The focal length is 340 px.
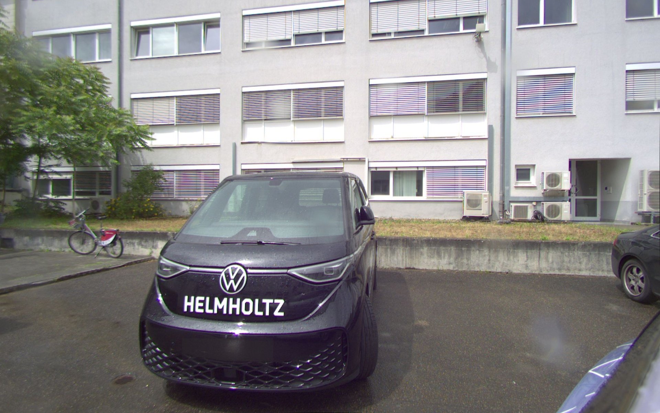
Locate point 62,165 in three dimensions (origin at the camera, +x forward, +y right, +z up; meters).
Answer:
(15.71, -12.12, 1.65)

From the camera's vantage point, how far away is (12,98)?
10861 millimetres

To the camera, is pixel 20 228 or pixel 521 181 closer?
pixel 20 228

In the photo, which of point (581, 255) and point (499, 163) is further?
point (499, 163)

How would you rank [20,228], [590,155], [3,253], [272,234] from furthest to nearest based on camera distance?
[590,155], [20,228], [3,253], [272,234]

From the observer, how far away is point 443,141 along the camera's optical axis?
12.6 meters

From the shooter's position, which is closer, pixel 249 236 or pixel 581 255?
pixel 249 236

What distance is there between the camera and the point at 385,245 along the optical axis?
7611 millimetres

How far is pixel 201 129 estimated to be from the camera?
14574 mm

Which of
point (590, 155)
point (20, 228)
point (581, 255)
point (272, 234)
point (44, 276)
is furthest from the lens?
point (590, 155)

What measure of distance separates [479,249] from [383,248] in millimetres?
2007

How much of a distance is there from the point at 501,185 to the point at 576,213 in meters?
3.79

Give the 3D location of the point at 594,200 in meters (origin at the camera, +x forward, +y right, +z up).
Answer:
(13.86, 10.93, 0.08)

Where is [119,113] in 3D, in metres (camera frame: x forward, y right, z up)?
(12.59, -7.59, 3.16)

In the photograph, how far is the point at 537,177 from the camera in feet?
39.6

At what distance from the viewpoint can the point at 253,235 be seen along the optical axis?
2.98 meters

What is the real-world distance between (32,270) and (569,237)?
11050mm

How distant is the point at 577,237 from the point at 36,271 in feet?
36.7

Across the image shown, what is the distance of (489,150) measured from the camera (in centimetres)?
1227

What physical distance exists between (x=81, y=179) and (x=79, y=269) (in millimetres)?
14961

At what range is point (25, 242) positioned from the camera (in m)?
9.41

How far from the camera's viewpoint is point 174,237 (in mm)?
3180

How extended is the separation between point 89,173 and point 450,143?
1564 cm
